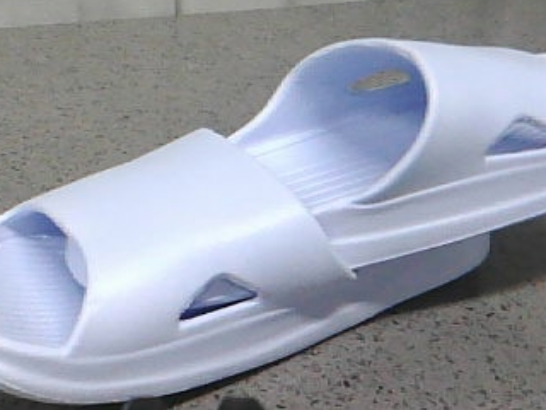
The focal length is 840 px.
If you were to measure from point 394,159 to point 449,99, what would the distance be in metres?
0.058

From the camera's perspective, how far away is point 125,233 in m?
0.267

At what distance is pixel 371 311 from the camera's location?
32.1cm

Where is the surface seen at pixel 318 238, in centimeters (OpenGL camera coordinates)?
(1.5, -1.1, -27.8)

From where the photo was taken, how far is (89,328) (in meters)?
0.242

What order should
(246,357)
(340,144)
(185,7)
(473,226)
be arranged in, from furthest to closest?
(185,7) > (340,144) > (473,226) > (246,357)

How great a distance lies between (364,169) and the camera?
0.345m

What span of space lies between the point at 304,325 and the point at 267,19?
375mm

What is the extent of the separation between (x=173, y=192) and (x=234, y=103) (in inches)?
8.55

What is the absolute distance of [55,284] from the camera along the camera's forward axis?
0.901 ft

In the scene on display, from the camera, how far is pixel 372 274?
0.304m

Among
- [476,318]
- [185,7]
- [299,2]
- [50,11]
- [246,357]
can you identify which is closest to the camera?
[246,357]

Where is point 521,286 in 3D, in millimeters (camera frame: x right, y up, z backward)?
(102, -34, -360)

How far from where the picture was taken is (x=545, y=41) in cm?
63.6

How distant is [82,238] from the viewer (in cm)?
26.5

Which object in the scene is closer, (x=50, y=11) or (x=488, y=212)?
(x=488, y=212)

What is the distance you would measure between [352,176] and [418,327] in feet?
0.210

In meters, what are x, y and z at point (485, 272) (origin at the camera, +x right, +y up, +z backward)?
(0.089, -0.029, -0.365)

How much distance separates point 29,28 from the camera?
1.858 ft

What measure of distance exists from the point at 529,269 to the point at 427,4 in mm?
370

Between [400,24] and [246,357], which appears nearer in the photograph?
[246,357]

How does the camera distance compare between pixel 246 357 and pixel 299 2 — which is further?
pixel 299 2

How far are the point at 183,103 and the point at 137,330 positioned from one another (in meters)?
0.254
